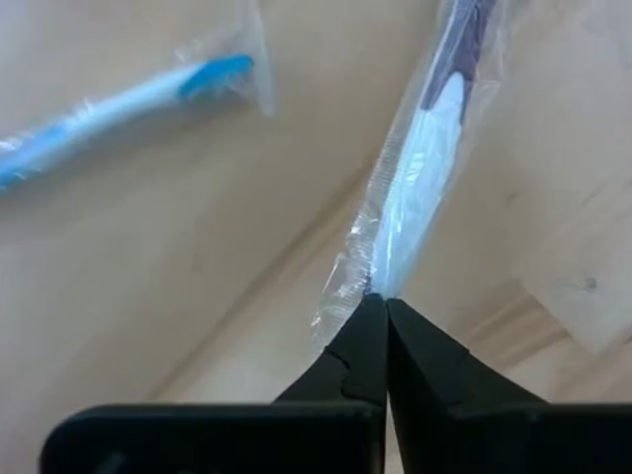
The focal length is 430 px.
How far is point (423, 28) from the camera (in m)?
0.128
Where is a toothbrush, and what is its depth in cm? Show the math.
Position in the image: (429, 145)
Endpoints: (405, 138), (456, 153)
Apparent size = √((456 − 405)² + (153 − 138)²) = 53 px
Actual size ≈ 1.6 cm
Depth = focal length × actual size ÷ apparent size = 430 × 1.6 ÷ 53 = 13.0 cm
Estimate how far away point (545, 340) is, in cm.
14.4
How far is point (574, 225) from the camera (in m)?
0.137
